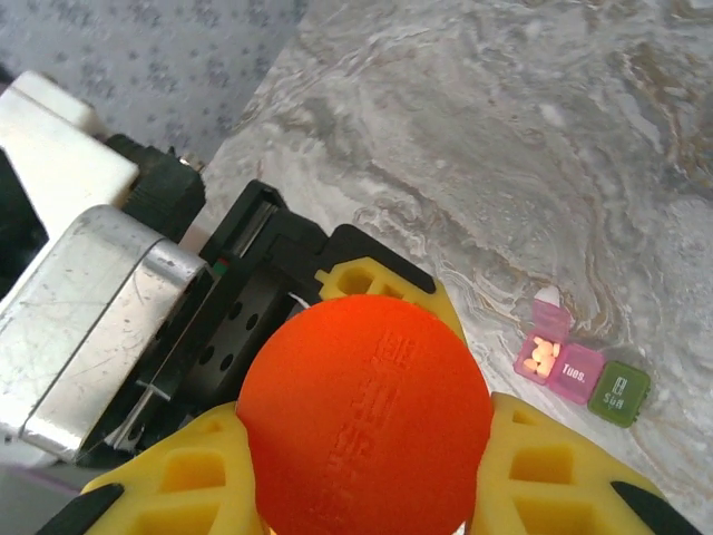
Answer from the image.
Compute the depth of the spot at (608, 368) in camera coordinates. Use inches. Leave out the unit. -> 12.1
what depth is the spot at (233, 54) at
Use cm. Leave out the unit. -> 68.5
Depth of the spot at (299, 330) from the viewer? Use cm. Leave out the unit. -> 8.0
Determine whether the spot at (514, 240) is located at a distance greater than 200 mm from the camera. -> yes
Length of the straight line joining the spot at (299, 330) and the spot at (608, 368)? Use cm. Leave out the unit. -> 30.2
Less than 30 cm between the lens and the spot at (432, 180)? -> no
